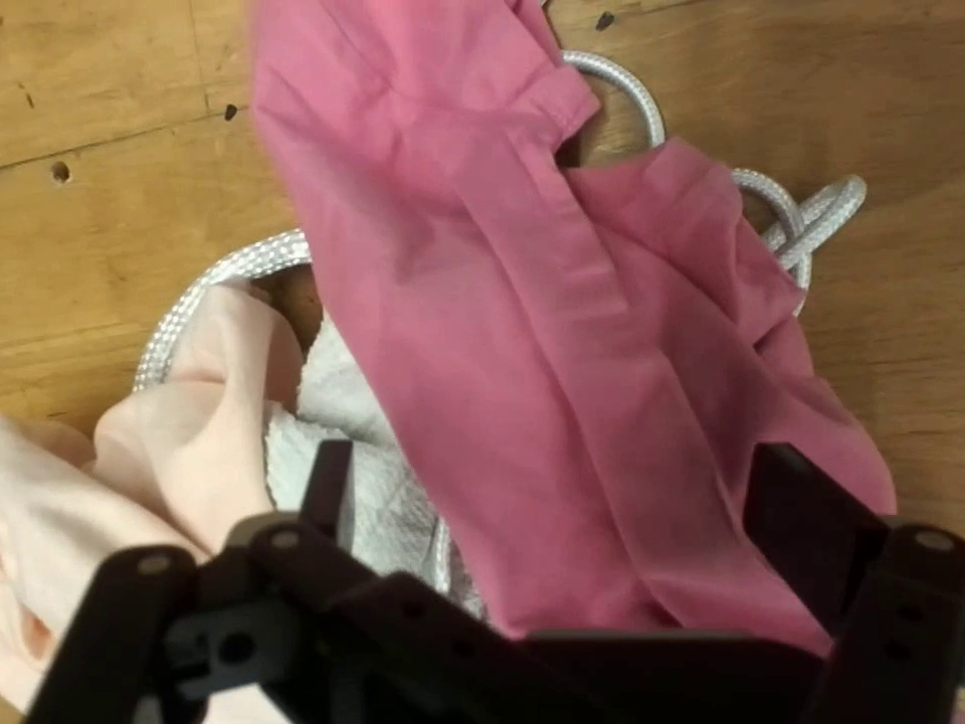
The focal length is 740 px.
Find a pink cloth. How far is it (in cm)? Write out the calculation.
Pixel: (533, 322)
Opposite edges: (385, 411), (744, 218)
Span in the image = √((744 - 385)² + (411 - 218)²) = 408 px
Real span ≈ 11.5 cm
Depth = focal length × real span / span in the image = 740 × 11.5 / 408 = 20.9 cm
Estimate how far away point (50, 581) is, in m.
0.23
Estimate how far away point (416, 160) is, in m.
0.25
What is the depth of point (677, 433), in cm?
17.8
